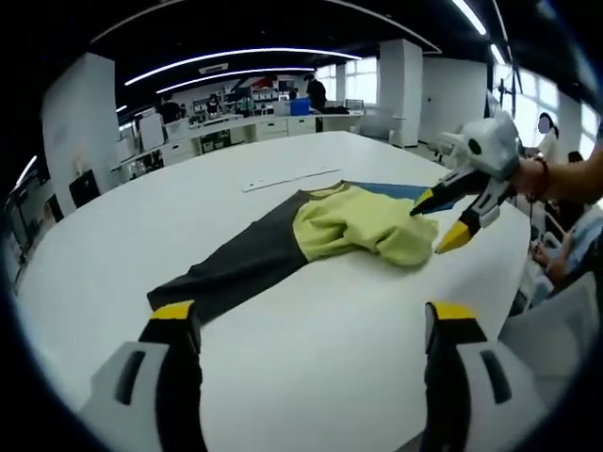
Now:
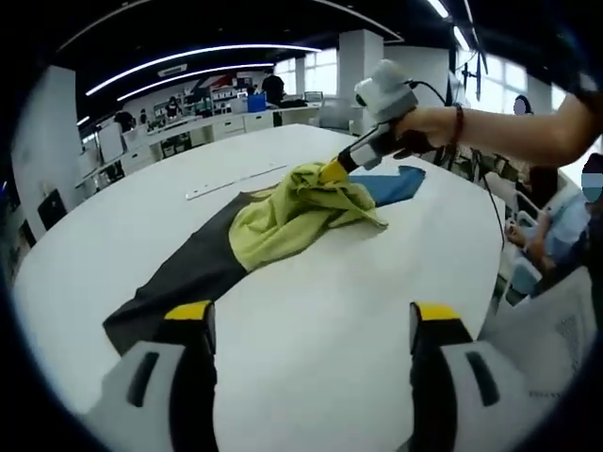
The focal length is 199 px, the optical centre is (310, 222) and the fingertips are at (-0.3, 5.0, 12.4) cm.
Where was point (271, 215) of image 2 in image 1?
[332, 213]
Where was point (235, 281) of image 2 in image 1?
[295, 268]
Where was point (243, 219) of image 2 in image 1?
[305, 215]
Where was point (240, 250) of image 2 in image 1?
[303, 242]
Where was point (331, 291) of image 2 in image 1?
[383, 285]
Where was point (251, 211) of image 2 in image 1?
[312, 208]
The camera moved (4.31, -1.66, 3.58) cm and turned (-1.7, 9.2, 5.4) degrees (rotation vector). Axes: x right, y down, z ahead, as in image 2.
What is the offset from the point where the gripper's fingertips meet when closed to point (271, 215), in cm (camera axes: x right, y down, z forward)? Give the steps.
Same point in image 1: (332, 213)
Lens distortion: small
Without the rotation = (332, 213) rotated by (1.7, -9.2, -5.4) degrees = (299, 207)
Disparity in x = 299 - 271 = 28 px
Pixels from centre = 299 - 310 = -11 px
Depth = (focal length * move right - pixels from centre * move ahead) / disparity = (199 * 4.31 - (-11) * 3.58) / 28 = (857.69 - (-39.38)) / 28 = 897.07 / 28 = 32.0 cm
Right of the camera = (x - centre x) * depth / focal length = (271 - 310) * 32.0 / 199 = -6.3 cm
Down from the camera = (y - centre y) * depth / focal length = (215 - 222) * 32.0 / 199 = -1.1 cm
Offset = (right, down, depth) - fingertips = (-6.3, -1.1, 32.0) - (-0.3, 5.0, 12.4) = (-6.0, -6.1, 19.6) cm
Is that point where the fingertips would close? no
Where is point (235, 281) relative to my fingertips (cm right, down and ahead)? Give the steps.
Same point in image 1: (295, 268)
Lens distortion: too large to triangulate
Depth: about 23.9 cm
Right of the camera: about -9.9 cm
Down from the camera: about 7.7 cm
Offset = (right, down, depth) - fingertips = (-9.9, 7.7, 23.9) - (-0.3, 5.0, 12.4) = (-9.6, 2.7, 11.5) cm
Is that point where the fingertips would close? no
